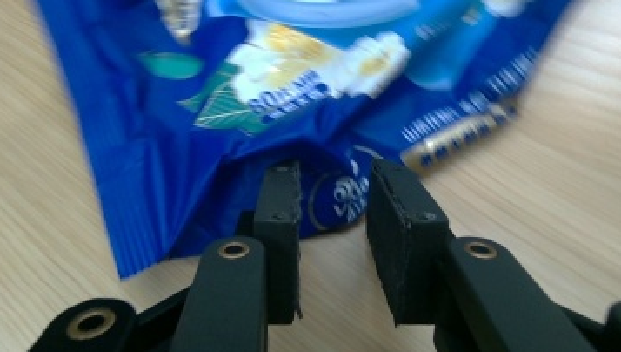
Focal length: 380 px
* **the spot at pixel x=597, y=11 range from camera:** 15.1 cm
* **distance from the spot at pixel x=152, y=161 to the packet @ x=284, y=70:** 5.5 cm
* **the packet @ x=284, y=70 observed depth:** 13.3 cm
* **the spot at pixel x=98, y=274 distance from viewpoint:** 11.9 cm
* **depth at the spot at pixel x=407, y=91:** 12.4 cm
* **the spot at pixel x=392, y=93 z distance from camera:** 12.3 cm
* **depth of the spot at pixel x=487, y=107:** 13.1 cm
